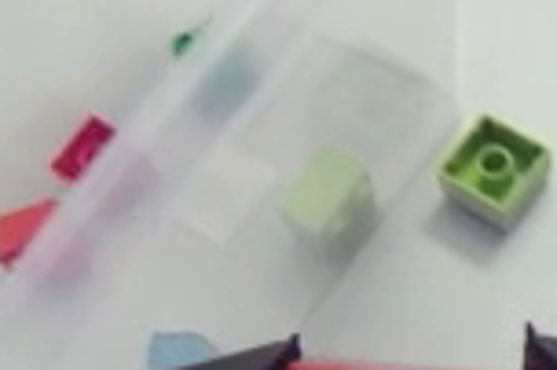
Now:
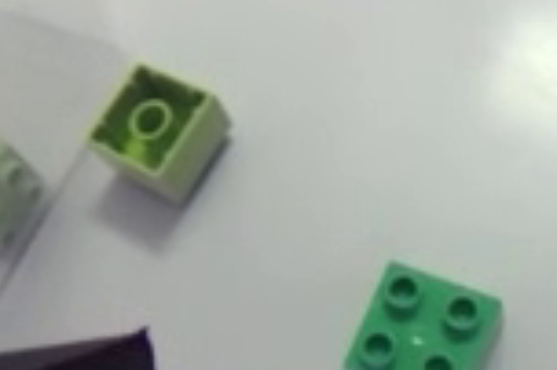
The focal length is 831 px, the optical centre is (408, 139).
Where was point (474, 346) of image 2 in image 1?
out of view
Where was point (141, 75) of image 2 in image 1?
[485, 123]
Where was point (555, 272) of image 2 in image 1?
out of view
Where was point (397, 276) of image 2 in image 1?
out of view
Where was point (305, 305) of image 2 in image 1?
out of view
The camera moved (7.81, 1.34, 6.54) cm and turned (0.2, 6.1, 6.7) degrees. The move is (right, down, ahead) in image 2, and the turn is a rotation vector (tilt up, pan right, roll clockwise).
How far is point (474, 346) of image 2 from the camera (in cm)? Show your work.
In image 1: out of view, so can't triangulate
Estimated depth ≈ 20.2 cm
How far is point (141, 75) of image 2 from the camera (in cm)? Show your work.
In image 1: (485, 123)
Lens distortion: too large to triangulate
Estimated depth ≈ 25.3 cm
